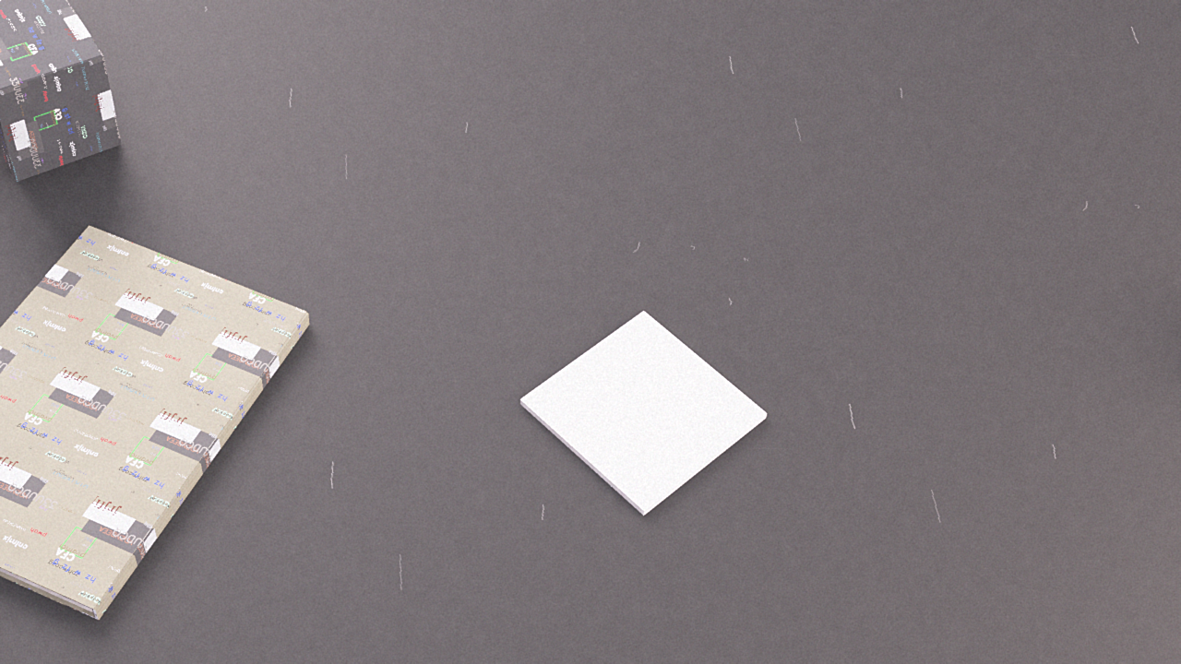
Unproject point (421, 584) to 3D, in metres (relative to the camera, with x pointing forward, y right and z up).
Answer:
(0.852, -0.085, -0.127)

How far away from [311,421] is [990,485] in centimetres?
36.9

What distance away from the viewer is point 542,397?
3.034 feet

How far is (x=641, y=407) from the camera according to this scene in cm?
92.6

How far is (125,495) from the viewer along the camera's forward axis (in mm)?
859

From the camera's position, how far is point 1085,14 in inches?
46.03

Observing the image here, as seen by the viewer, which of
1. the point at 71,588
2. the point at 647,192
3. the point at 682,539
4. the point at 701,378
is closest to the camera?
the point at 71,588

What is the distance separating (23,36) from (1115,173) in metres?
0.672

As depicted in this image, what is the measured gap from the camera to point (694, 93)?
1.091 meters

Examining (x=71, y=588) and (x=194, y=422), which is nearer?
(x=71, y=588)

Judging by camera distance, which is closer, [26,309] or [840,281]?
[26,309]

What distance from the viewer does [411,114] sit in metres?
1.060

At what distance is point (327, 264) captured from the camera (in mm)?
979

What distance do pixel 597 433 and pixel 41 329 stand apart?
1.012ft

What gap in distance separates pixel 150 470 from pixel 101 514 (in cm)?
3.4

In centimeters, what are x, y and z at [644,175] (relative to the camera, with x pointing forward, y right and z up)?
(104.2, 3.3, 9.6)

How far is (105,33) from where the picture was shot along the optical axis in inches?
42.74

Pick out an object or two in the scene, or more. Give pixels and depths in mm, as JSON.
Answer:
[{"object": "tile", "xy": [643, 411], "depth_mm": 924}]
